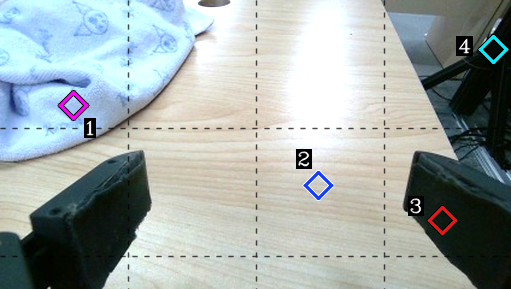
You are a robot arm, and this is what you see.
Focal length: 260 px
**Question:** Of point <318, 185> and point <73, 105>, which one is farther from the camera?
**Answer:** point <73, 105>

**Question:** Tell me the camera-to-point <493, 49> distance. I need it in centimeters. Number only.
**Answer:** 100.6

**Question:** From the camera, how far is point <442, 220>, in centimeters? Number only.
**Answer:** 7.5

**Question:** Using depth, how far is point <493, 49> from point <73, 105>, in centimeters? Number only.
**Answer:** 138.1

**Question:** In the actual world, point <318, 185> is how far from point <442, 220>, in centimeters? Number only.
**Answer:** 7.9

